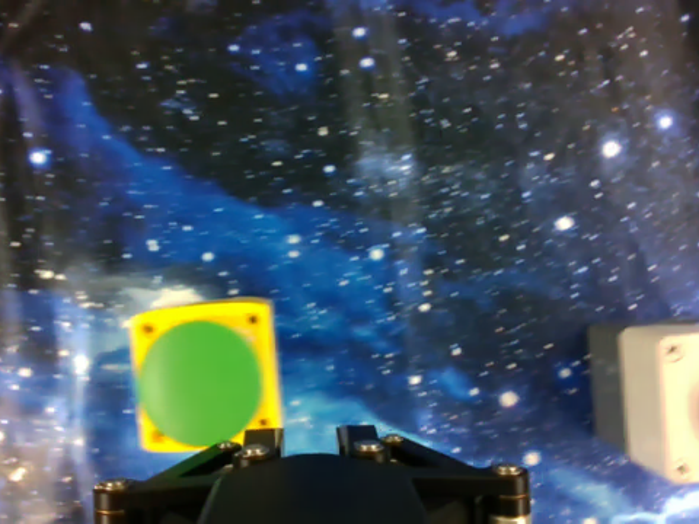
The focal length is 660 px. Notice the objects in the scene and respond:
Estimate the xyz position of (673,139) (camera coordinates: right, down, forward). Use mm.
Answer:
(195, -74, 409)

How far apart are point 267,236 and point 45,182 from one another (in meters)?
0.13

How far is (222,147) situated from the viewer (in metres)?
0.39

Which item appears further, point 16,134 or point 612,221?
point 612,221

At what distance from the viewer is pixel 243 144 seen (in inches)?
15.24

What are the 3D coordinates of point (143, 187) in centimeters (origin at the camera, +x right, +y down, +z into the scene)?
(-12.1, -4.4, 38.3)

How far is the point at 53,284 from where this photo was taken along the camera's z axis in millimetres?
379

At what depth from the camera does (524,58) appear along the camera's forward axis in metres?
0.40

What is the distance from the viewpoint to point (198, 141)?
1.263 ft

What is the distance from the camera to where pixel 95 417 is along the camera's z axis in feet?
1.25

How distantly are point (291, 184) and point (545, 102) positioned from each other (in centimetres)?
15.9

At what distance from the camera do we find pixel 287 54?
388 millimetres

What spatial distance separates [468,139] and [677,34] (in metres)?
0.14

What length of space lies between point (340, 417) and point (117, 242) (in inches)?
6.64

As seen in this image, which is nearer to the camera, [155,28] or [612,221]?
[155,28]

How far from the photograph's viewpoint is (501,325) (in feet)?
1.32
